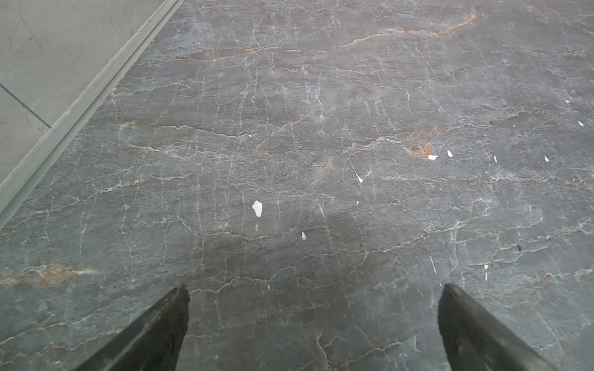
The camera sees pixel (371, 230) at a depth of 158 millimeters.
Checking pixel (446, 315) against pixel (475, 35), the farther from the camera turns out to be pixel (475, 35).
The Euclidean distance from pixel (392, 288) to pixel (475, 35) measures 270 millimeters.
